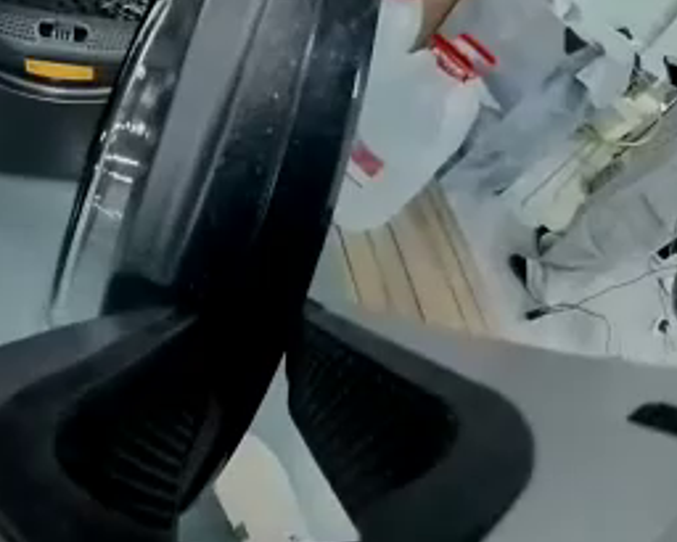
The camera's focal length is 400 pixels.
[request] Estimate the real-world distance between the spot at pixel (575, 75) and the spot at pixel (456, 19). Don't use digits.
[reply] fifty centimetres
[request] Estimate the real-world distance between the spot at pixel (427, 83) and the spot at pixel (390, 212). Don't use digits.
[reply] thirty-four centimetres
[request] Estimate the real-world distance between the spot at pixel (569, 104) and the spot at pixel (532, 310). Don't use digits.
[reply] seventy-seven centimetres
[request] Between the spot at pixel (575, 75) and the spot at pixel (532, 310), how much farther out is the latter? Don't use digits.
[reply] forty-six centimetres
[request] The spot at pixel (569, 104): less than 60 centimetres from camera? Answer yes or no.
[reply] no
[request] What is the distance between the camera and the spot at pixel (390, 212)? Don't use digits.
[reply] one hundred one centimetres
